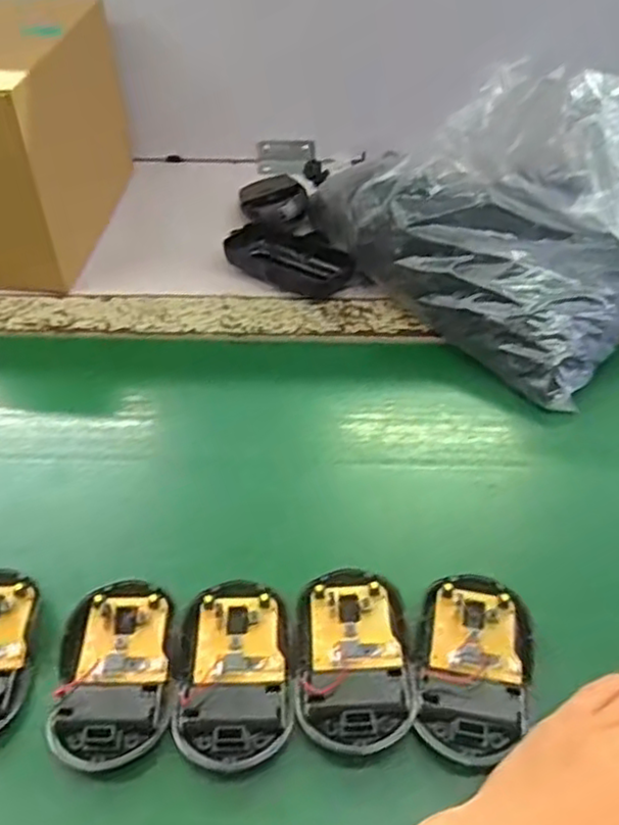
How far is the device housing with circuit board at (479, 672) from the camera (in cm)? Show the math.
Endpoints: (482, 576), (469, 768)
True size ≈ 9.8 cm
Apparent size = √((482 − 469)² + (768 − 576)²) = 192 px
Focal length ≈ 710 px
Distance = focal length × true size ÷ apparent size = 710 × 9.8 ÷ 192 = 36.2 cm
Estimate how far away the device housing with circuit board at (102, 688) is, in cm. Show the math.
Endpoints: (135, 580), (98, 773)
True size ≈ 10.0 cm
Apparent size = √((135 − 98)² + (773 − 580)²) = 197 px
Distance = focal length × true size ÷ apparent size = 710 × 10.0 ÷ 197 = 36.0 cm
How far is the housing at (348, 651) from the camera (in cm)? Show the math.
Endpoints: (357, 569), (356, 757)
True size ≈ 9.7 cm
Apparent size = √((357 − 356)² + (757 − 569)²) = 188 px
Distance = focal length × true size ÷ apparent size = 710 × 9.7 ÷ 188 = 36.6 cm
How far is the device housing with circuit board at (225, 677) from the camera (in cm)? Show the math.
Endpoints: (232, 581), (232, 774)
True size ≈ 9.9 cm
Apparent size = 774 − 581 = 193 px
Distance = focal length × true size ÷ apparent size = 710 × 9.9 ÷ 193 = 36.4 cm
